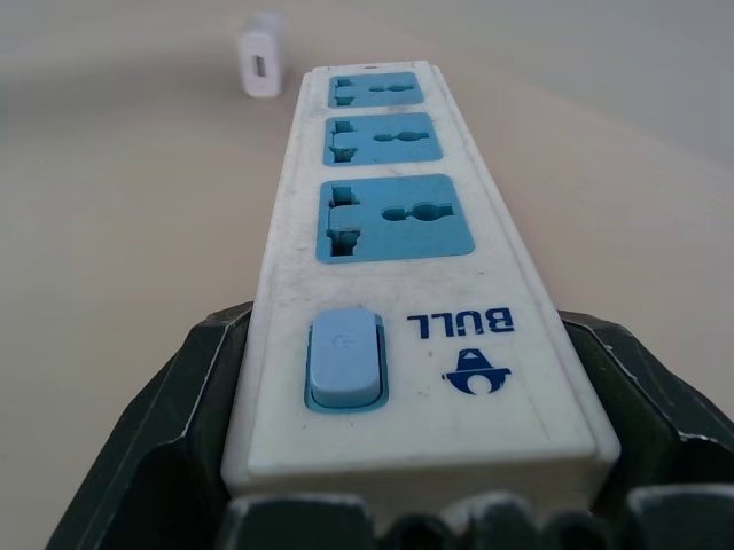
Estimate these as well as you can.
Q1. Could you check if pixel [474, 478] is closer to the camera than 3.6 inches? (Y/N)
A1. Y

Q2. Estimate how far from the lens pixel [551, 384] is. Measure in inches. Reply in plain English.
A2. Looks like 2.6 inches.

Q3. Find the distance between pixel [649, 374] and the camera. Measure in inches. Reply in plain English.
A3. About 2.5 inches.

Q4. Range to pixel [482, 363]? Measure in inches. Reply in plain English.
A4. It's about 2.8 inches away.

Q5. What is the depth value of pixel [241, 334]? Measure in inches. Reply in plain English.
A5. Maybe 3.1 inches.

